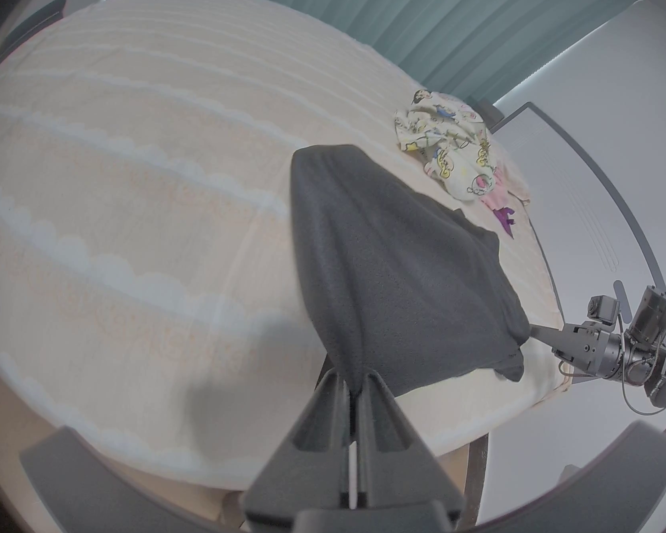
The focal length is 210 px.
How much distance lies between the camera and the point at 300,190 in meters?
0.14

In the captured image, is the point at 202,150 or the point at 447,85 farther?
the point at 447,85

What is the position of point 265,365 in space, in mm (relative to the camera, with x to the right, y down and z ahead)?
(-33, 48, 94)

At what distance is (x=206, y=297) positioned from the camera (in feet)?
0.30

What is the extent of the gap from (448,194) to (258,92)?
0.29 metres

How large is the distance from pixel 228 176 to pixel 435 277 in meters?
0.17

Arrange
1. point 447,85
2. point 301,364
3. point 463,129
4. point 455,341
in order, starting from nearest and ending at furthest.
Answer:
point 301,364
point 455,341
point 463,129
point 447,85

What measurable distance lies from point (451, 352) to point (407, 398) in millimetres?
51

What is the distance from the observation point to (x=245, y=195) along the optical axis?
0.408ft

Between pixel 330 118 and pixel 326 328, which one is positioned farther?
pixel 330 118

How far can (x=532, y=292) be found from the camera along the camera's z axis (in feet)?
1.25

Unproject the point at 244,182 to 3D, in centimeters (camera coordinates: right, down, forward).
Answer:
(-6.0, -5.5, 12.7)

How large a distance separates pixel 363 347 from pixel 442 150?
0.28 m

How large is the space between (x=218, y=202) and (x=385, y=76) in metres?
0.69

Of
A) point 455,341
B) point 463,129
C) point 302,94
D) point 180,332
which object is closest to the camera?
point 180,332

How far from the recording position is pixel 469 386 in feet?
0.50

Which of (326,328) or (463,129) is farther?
(463,129)

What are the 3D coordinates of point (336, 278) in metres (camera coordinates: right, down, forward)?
(0.002, 0.007, 0.117)

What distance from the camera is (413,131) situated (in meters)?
0.30

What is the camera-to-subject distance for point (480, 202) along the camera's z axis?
38.8 cm

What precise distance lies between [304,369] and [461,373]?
138 mm

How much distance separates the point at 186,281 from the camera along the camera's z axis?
9.0 centimetres

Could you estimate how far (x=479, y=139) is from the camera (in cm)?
31.2
